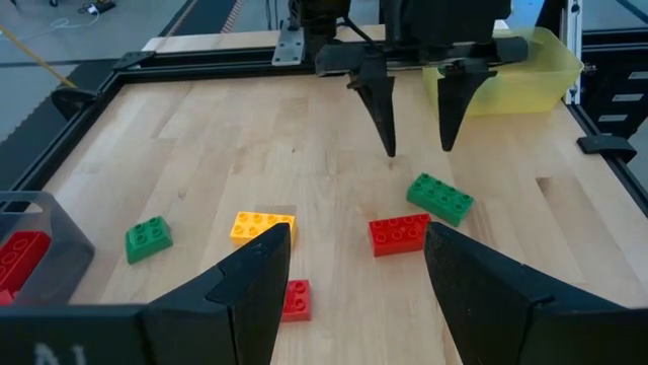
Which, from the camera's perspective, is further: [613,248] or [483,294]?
[613,248]

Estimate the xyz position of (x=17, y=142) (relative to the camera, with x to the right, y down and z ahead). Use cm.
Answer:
(-184.4, -25.7, 193.8)

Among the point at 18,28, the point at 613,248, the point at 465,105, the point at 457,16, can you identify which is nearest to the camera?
the point at 457,16

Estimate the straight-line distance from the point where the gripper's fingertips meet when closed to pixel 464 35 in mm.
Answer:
190

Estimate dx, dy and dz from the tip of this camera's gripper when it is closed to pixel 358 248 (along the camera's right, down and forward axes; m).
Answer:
(0.023, 0.046, 0.231)

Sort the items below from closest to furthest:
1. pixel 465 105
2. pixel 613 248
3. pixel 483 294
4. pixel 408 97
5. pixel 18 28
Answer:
pixel 483 294 → pixel 465 105 → pixel 613 248 → pixel 408 97 → pixel 18 28

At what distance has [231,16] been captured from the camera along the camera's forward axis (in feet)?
9.48

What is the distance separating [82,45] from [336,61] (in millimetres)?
3399

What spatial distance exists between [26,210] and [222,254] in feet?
0.68

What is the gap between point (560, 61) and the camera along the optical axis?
0.45 meters

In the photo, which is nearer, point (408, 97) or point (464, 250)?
point (464, 250)

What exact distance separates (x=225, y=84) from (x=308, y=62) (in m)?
0.15

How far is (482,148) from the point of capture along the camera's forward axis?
42.3 centimetres

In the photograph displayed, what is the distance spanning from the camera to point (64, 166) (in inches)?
17.95

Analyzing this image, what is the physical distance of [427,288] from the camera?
1.009 feet

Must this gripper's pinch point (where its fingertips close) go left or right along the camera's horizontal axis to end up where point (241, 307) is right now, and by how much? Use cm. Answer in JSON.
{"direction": "left", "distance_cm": 2.7}

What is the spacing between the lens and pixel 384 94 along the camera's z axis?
0.915 ft

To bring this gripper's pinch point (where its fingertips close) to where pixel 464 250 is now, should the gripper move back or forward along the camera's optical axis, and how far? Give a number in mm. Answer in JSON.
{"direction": "back", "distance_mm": 28}

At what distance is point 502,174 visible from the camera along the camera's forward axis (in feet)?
1.29

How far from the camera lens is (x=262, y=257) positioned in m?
0.08

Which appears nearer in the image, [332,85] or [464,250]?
[464,250]

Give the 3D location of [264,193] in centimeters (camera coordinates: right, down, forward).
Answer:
(-7.5, 0.9, 39.9)

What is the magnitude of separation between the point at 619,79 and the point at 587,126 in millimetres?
204

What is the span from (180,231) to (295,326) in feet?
0.57

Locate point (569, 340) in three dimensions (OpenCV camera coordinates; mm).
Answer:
(37, 24, 50)

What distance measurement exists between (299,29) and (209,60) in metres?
0.18

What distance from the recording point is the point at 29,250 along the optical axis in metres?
0.33
